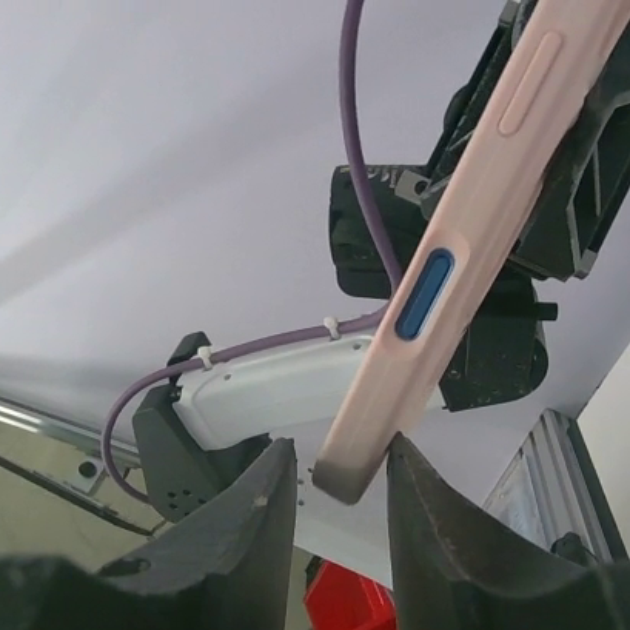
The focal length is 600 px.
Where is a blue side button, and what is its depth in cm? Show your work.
Location: (433, 276)
Endpoints: (402, 339), (446, 251)
Apparent size = sqrt((446 - 402)**2 + (339 - 251)**2) = 98 px
True size ~ 2.1 cm
Distance = focal length * true size / apparent size = 600 * 2.1 / 98 = 12.9 cm
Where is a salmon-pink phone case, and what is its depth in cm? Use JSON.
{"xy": [567, 42], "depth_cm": 11.3}
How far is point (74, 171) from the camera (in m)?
0.687
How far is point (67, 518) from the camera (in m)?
2.905
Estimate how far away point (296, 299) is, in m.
0.748
